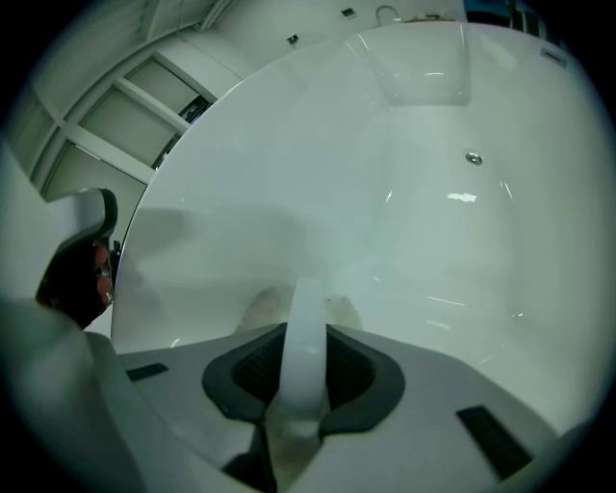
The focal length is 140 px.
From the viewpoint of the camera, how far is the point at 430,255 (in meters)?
0.306

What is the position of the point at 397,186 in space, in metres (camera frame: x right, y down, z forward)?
(0.255, -0.191, 0.361)

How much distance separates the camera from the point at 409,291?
0.303 m

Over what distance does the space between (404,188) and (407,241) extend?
16.0 cm

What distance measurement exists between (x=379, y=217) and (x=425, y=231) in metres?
0.134

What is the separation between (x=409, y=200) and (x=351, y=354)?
461 millimetres

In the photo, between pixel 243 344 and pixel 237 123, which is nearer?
pixel 243 344

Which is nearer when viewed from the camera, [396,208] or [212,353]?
[212,353]

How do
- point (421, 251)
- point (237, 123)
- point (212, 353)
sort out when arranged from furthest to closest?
point (421, 251), point (237, 123), point (212, 353)

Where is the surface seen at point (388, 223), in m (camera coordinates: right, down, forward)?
(0.228, -0.082, 0.381)

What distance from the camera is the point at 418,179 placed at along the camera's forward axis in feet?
1.141

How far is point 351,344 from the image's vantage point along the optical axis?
2.91 inches

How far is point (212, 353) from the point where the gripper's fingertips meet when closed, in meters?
0.065

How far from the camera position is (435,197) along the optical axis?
333 mm

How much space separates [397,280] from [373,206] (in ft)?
0.662

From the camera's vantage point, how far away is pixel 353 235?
33.6 centimetres

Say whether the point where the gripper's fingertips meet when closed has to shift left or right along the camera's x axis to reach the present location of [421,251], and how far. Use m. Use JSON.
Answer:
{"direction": "right", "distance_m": 0.297}

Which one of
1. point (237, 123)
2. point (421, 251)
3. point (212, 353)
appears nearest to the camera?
point (212, 353)

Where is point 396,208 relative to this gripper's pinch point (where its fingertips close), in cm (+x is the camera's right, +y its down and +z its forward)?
(26.5, -18.3, 27.5)

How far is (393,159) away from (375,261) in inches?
11.86

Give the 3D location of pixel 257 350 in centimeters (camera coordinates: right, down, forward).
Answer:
(-2.8, 5.3, 6.8)

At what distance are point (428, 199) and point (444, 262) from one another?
0.189 m

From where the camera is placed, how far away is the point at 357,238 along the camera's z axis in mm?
343

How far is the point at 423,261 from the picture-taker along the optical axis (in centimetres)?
31.1

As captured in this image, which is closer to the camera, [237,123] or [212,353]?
[212,353]

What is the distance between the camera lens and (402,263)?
1.098 feet

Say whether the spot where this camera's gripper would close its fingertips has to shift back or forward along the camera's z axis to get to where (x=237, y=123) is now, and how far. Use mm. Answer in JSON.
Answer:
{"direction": "forward", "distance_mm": 32}
